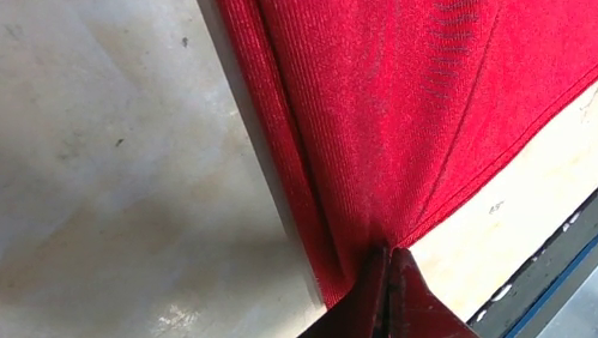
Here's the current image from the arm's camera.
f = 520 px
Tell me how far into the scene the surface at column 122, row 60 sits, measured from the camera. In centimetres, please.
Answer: The depth is 7.9 centimetres.
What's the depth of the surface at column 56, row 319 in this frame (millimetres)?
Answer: 94 millimetres, roughly.
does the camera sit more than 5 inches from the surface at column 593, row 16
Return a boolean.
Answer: True
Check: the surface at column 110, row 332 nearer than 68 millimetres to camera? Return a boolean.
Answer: False
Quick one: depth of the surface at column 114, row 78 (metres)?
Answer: 0.080 metres or so.
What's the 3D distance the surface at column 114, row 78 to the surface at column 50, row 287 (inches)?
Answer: It's about 1.4 inches.
